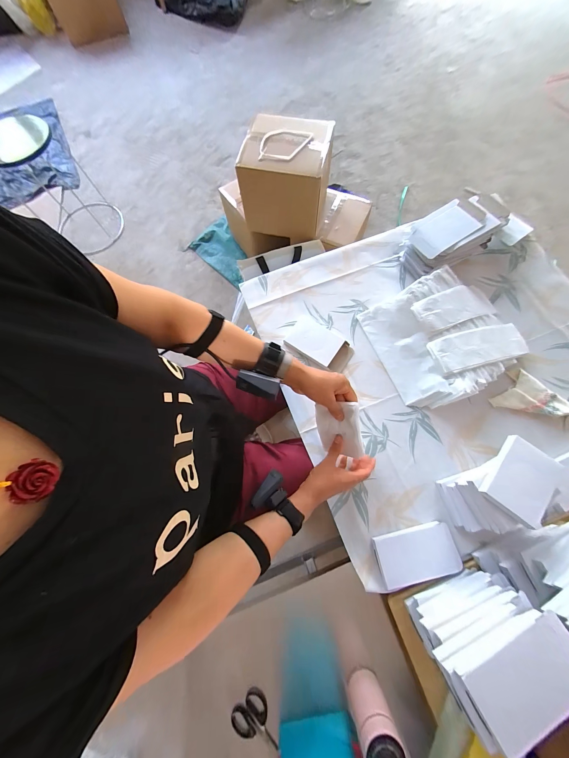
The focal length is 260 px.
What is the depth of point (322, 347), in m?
0.625
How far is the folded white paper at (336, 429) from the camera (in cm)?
50.6
